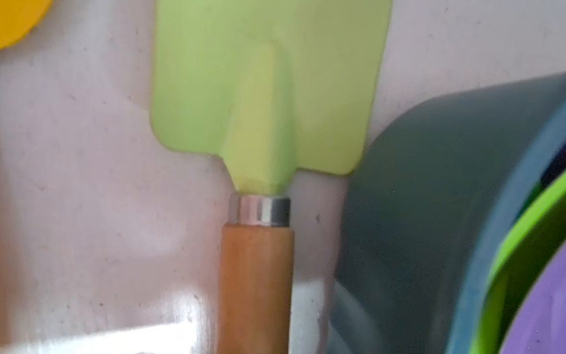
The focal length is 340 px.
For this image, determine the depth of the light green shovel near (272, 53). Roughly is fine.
Roughly 11 centimeters
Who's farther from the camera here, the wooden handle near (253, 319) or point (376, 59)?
Point (376, 59)
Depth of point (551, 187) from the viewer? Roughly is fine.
Roughly 12 centimeters
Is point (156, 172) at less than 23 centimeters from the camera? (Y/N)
Y
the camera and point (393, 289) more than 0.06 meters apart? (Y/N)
Y
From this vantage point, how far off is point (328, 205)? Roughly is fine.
Roughly 12 centimeters
